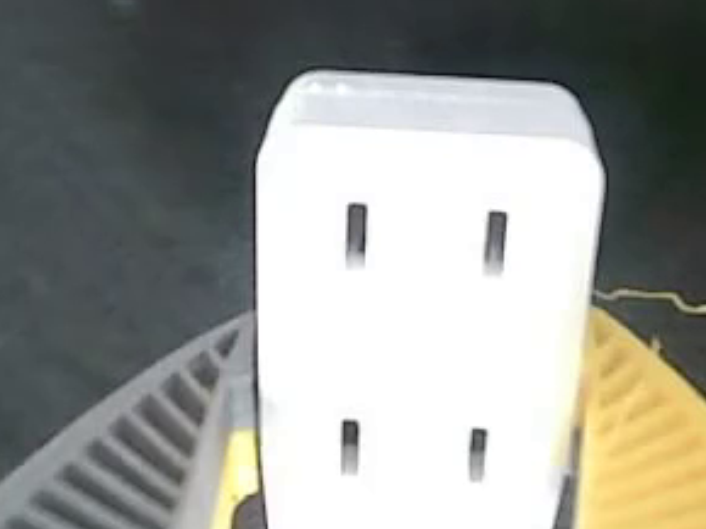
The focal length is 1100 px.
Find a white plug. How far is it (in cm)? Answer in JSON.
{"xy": [427, 205], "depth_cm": 10.5}
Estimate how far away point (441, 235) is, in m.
0.106
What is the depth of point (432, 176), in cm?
10.4
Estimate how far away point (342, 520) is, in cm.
11.9
